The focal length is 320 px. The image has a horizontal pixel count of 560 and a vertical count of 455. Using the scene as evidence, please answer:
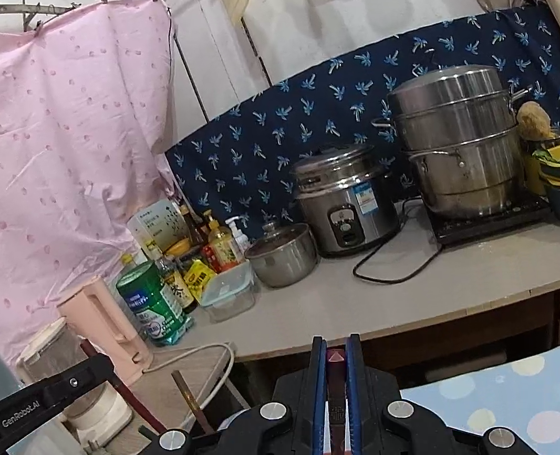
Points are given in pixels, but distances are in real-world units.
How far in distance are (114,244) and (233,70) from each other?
2.415 feet

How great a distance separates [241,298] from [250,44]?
0.898 metres

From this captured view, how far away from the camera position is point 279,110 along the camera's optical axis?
3.341 ft

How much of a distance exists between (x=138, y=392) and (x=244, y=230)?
2.485ft

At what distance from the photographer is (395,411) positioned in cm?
6.8

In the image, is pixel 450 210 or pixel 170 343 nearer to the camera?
pixel 450 210

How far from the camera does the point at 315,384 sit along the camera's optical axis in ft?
0.285

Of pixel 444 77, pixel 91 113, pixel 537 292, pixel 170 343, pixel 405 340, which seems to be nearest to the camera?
pixel 537 292

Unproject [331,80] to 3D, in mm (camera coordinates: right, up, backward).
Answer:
(143, 460, -933)

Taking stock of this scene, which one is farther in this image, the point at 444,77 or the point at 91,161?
the point at 91,161

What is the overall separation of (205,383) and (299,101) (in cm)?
84.0

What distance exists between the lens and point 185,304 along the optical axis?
94.3cm

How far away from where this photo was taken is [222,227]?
1061 millimetres

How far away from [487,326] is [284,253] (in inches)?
19.98

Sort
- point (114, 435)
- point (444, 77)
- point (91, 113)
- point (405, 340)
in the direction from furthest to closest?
point (91, 113), point (405, 340), point (444, 77), point (114, 435)

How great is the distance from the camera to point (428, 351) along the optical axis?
0.606 meters

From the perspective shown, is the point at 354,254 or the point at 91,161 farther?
the point at 91,161

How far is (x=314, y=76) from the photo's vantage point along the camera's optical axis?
94.4cm

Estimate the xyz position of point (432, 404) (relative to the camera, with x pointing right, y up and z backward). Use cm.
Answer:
(19.3, -23.0, -34.4)

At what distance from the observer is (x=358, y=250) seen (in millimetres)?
813

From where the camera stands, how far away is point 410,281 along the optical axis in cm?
59.2

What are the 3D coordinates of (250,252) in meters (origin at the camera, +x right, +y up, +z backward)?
(-0.079, -0.065, -0.863)

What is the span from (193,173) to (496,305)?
1091 mm
